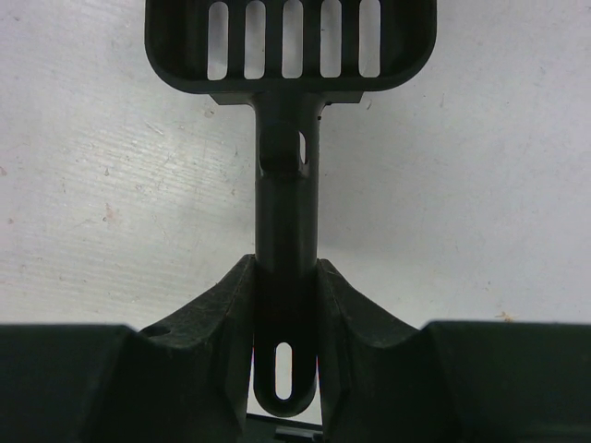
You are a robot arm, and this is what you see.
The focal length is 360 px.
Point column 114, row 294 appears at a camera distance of 21.4 cm.
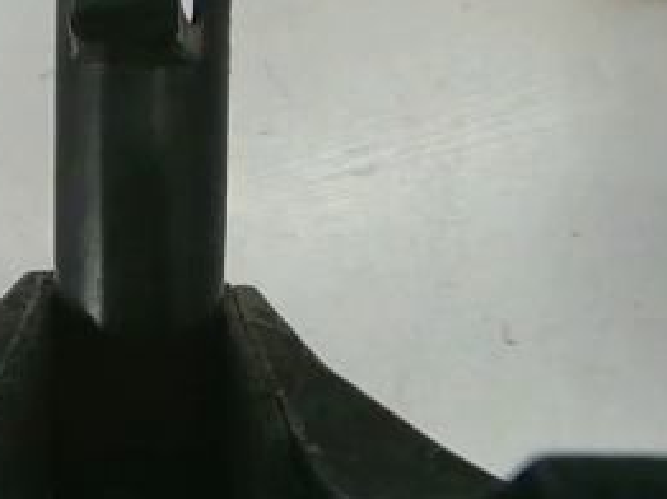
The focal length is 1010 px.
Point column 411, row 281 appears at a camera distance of 47.1 cm.
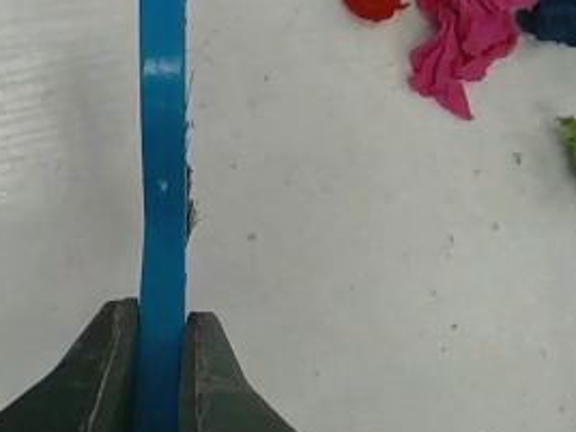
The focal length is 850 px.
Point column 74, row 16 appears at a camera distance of 31.4 cm.
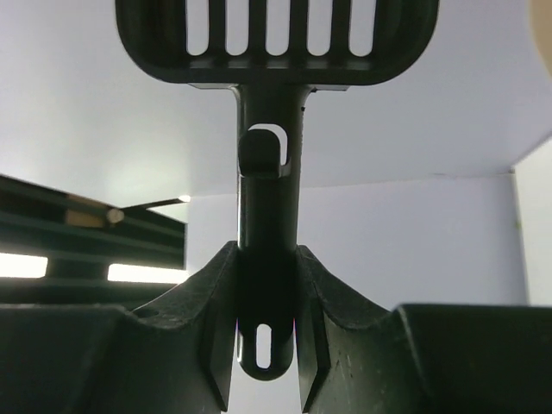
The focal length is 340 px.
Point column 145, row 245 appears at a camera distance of 335.9 cm.
